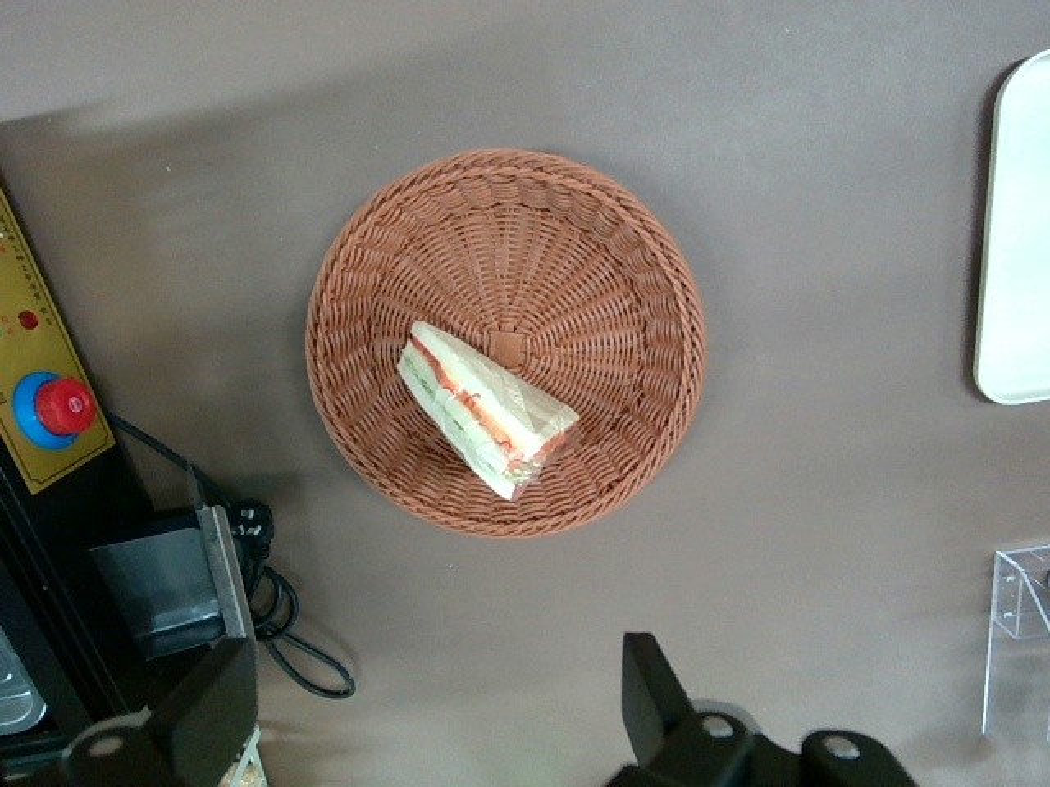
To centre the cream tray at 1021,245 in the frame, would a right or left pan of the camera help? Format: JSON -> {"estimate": "right"}
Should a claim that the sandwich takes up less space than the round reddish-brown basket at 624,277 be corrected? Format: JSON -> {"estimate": "no"}
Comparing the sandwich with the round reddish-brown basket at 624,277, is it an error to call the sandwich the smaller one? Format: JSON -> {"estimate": "no"}
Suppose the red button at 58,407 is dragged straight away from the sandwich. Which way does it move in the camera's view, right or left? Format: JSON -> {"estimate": "left"}
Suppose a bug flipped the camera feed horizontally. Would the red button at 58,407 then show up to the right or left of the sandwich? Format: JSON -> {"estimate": "right"}
